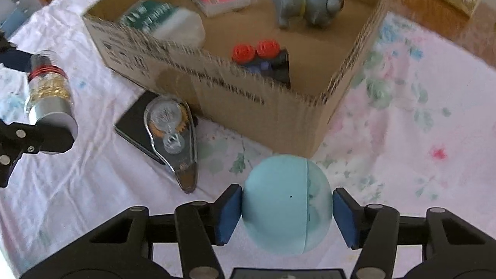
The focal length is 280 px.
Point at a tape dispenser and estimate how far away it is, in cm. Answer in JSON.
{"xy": [172, 132], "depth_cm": 20.6}
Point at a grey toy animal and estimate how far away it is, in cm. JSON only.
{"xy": [309, 1], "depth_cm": 25.8}
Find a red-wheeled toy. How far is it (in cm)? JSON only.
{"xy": [260, 56], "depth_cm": 22.3}
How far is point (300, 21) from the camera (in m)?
0.292
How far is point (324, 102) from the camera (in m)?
0.157
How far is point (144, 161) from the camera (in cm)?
21.1
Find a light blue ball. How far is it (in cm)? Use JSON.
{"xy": [287, 206], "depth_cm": 12.4}
